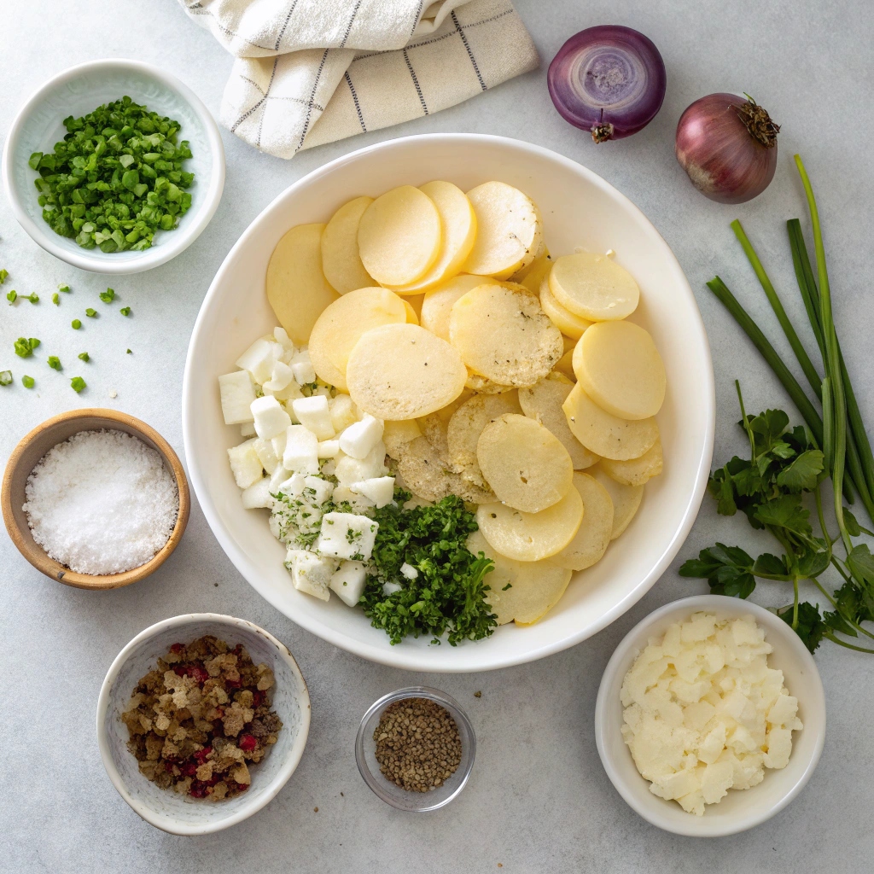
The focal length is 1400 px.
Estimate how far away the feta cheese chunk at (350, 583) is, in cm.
76.9
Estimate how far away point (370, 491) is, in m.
0.77
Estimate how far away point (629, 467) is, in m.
0.78
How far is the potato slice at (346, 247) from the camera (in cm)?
79.3
